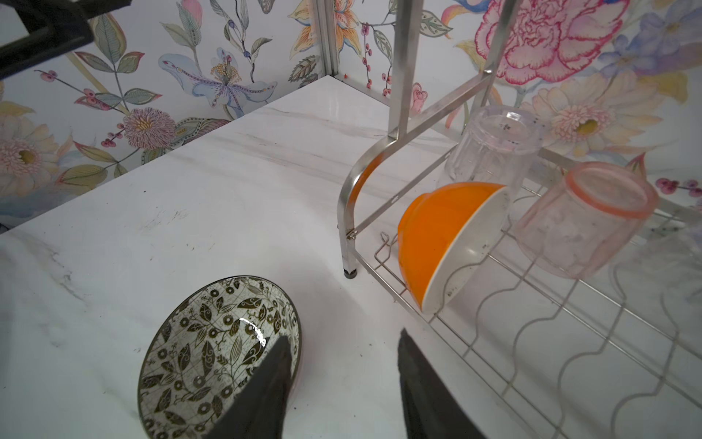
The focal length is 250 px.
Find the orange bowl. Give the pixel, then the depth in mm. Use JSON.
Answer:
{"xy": [437, 235], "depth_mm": 171}

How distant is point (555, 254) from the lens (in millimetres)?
230

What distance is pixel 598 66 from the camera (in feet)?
0.989

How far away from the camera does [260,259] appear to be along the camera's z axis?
331 millimetres

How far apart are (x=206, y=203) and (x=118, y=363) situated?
214 mm

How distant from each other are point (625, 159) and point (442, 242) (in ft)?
1.161

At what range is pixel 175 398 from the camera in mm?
192

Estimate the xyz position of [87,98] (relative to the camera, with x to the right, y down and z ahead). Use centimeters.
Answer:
(-44.3, -17.7, 42.7)

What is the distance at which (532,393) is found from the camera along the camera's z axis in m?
0.224

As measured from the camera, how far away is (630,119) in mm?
303

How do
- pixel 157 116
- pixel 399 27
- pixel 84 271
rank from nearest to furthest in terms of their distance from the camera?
pixel 399 27 < pixel 84 271 < pixel 157 116

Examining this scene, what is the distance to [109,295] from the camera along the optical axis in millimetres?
318

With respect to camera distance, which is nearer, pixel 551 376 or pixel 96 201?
pixel 551 376

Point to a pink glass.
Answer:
[585, 220]

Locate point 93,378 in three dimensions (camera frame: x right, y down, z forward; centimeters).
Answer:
(-26.4, 17.1, 26.1)

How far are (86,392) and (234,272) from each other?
0.173m

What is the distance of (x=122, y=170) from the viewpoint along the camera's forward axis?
51.4cm

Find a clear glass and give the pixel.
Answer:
(490, 148)

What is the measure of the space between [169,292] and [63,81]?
1.261 ft

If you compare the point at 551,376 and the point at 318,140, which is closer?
the point at 551,376
